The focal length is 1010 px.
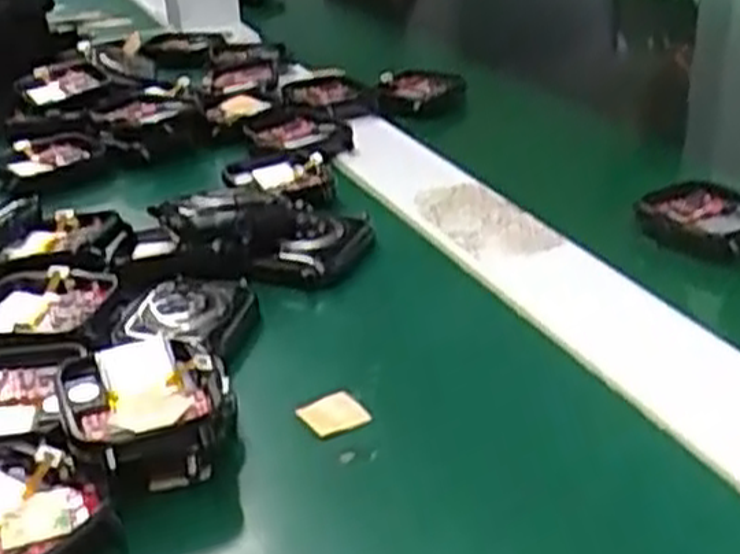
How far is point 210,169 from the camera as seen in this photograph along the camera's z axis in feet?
1.36

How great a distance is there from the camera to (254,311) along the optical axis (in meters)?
0.32

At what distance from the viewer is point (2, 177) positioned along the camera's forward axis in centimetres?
42.9

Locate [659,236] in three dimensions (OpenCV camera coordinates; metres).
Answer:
(0.101, -0.014, 0.353)

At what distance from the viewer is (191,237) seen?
0.33m

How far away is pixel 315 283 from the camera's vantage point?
13.04 inches

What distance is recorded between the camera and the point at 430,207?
1.255ft

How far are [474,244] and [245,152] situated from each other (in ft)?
0.39

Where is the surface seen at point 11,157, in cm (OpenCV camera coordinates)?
(-15.3, -5.1, 43.5)

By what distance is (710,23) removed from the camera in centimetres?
80.3

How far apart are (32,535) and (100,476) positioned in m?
0.02

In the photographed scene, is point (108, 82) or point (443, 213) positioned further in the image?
point (108, 82)

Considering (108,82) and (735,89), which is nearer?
(108,82)

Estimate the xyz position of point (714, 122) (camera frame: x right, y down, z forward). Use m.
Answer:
(0.292, -0.130, 0.864)

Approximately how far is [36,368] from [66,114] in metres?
0.22

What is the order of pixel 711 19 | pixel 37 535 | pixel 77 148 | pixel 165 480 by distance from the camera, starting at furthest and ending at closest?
pixel 711 19 → pixel 77 148 → pixel 165 480 → pixel 37 535

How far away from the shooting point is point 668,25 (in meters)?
1.51

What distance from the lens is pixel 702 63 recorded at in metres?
0.82

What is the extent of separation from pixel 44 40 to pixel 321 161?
248mm

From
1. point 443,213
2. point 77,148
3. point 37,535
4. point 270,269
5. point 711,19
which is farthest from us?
point 711,19

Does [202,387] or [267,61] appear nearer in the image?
[202,387]

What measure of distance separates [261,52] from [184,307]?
0.26 m

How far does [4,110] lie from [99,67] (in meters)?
0.05
